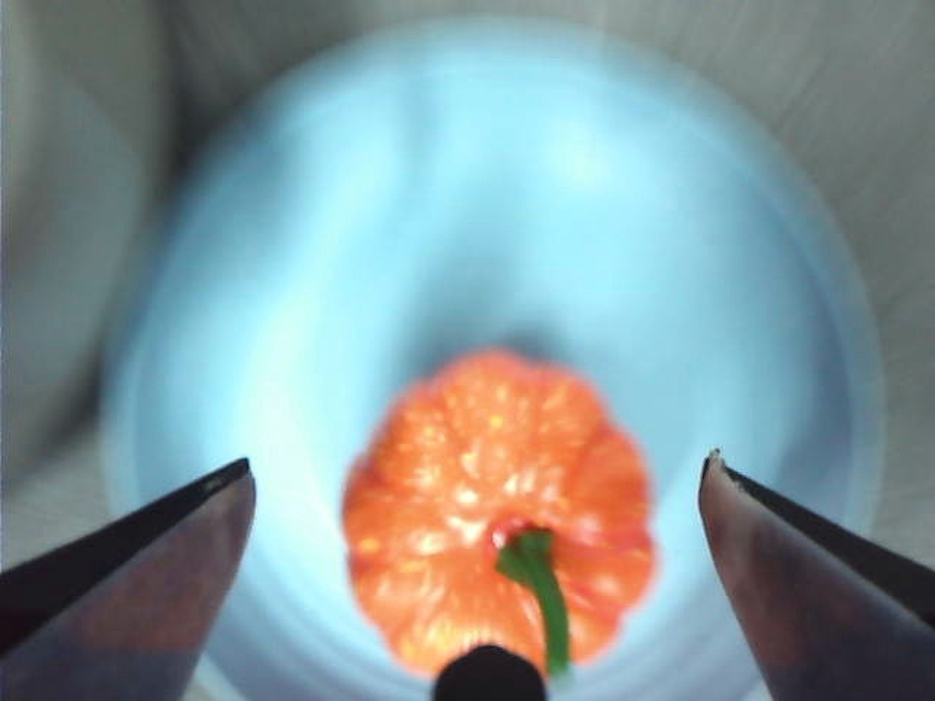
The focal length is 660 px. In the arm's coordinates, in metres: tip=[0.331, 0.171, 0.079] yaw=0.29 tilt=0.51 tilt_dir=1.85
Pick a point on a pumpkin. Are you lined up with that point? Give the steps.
Pumpkin: at (501, 510)
Where the gripper would land: (477, 473)
Gap right in the image ≈ 0.005 m
Gap up in the image ≈ -0.008 m
Image right, in the arm's axes = (cos(yaw), sin(yaw)) = (cos(0.29), sin(0.29)) = (0.958, 0.286)
Image up, in the arm's axes = (-sin(yaw), cos(yaw)) = (-0.286, 0.958)
Move = gap right × image right + gap up × image up = 0.005 × (0.958, 0.286) + (-0.008) × (-0.286, 0.958) = (0.007, -0.006) m
Goal = tip + move = (0.331, 0.171) + (0.007, -0.006) = (0.338, 0.165) m
Length of the move = √(0.007² + (-0.006)²) = 0.009 m
Lined up (within 0.02 m)? 0.009 < 0.02, so yes
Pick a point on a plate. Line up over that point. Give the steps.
Plate: at (482, 221)
Where the gripper would land: (477, 473)
Gap right in the image ≈ 0.000 m
Gap up in the image ≈ 0.074 m
Image right, in the arm's axes = (cos(yaw), sin(yaw)) = (cos(0.29), sin(0.29)) = (0.958, 0.286)
Image up, in the arm's axes = (-sin(yaw), cos(yaw)) = (-0.286, 0.958)
Move = gap right × image right + gap up × image up = 0.000 × (0.958, 0.286) + 0.074 × (-0.286, 0.958) = (-0.021, 0.071) m
Goal = tip + move = (0.331, 0.171) + (-0.021, 0.071) = (0.310, 0.242) m
Length of the move = √((-0.021)² + 0.071²) = 0.074 m
Lined up before the move (within 0.02 m)? 0.074 ≥ 0.02, so no
